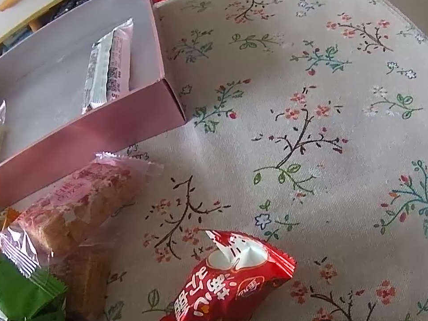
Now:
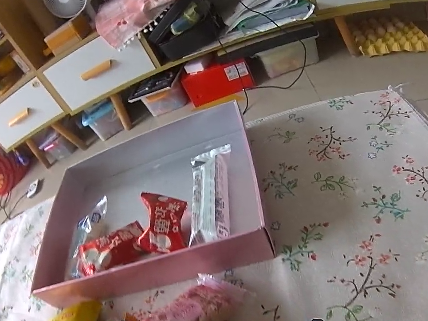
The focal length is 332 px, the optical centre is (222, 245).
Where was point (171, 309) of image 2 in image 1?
[56, 192]
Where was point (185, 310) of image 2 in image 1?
[72, 191]
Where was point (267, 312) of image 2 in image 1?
[178, 185]
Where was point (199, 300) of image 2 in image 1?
[91, 178]
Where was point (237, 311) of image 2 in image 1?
[142, 188]
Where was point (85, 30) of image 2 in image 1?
out of view
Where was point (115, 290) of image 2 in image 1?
[11, 194]
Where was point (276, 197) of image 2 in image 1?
[188, 61]
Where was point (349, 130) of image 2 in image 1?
out of view
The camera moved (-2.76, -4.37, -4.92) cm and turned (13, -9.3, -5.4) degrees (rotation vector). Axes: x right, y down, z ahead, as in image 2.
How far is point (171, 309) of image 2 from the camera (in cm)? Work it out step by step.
Same point in image 1: (56, 192)
Lens distortion: too large to triangulate
Depth by eye ≈ 24.0 cm
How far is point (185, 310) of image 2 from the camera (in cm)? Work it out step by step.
Same point in image 1: (72, 191)
Lens distortion: too large to triangulate
Depth by eye ≈ 23.7 cm
